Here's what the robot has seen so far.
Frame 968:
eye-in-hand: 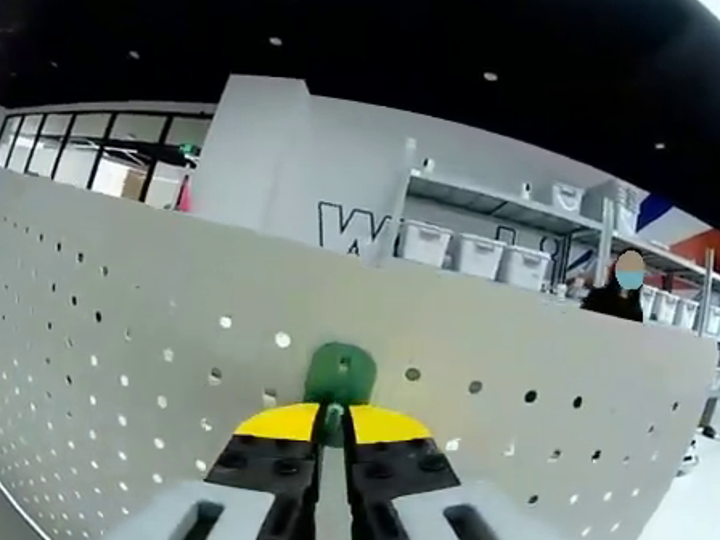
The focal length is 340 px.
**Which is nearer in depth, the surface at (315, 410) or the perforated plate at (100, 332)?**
surface at (315, 410)

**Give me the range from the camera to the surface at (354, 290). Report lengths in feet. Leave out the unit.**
0.4

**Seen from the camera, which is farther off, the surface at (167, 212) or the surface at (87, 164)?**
surface at (87, 164)

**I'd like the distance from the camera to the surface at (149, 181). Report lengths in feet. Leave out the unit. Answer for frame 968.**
10.8

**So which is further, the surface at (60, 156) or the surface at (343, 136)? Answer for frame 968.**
surface at (60, 156)

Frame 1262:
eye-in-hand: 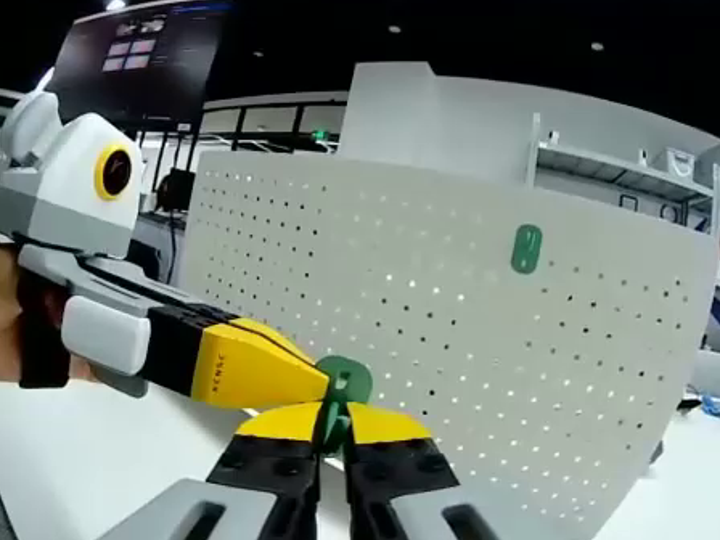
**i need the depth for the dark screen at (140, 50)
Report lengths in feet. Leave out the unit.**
1.8

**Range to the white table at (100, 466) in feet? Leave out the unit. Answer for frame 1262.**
0.8

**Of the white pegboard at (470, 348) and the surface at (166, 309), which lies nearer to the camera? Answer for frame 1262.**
surface at (166, 309)

